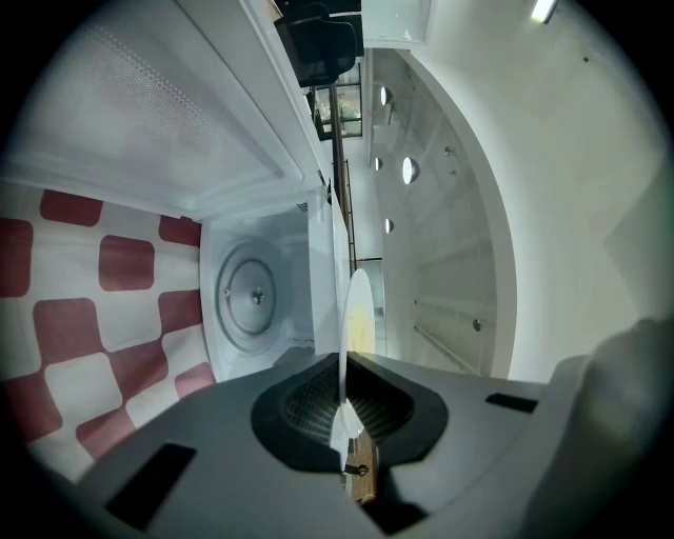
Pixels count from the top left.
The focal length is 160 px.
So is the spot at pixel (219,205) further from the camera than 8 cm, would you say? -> yes
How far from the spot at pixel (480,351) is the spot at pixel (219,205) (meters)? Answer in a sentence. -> The distance of the spot at pixel (219,205) from the spot at pixel (480,351) is about 4.065 m.
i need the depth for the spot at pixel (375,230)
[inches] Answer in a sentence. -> The spot at pixel (375,230) lies at roughly 241.0 in from the camera.
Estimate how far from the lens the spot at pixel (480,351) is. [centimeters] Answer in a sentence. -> The estimated depth of the spot at pixel (480,351) from the camera is 238.1 cm.
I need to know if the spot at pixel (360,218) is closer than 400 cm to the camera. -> no
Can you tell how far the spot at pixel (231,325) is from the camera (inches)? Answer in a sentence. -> From where the picture was taken, the spot at pixel (231,325) is about 10.1 in away.
